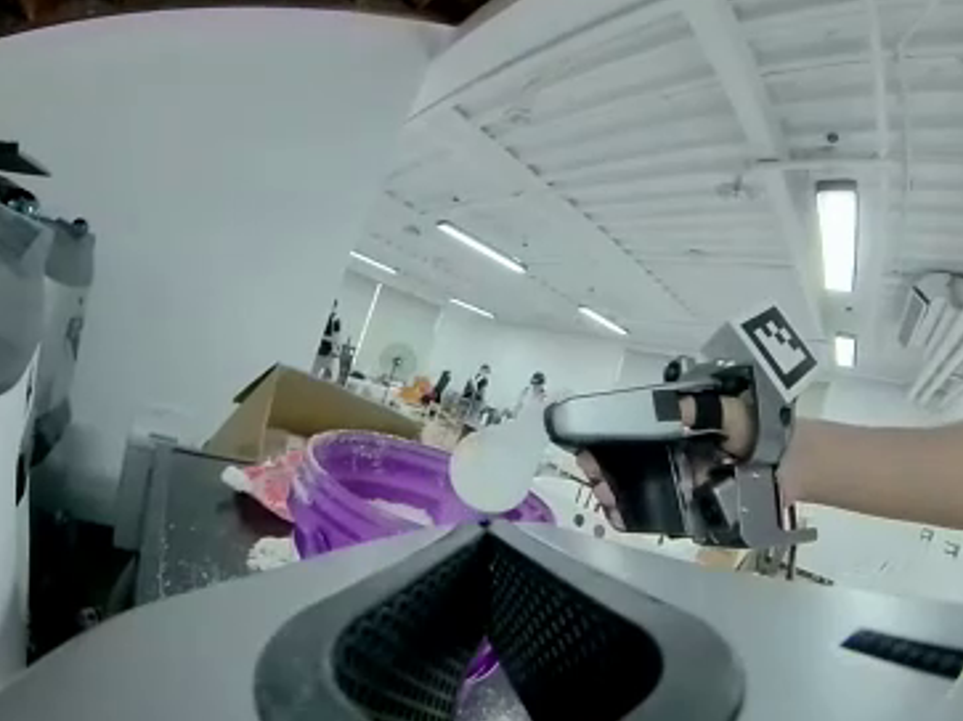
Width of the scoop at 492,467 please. about 60 mm
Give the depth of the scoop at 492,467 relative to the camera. about 214 mm
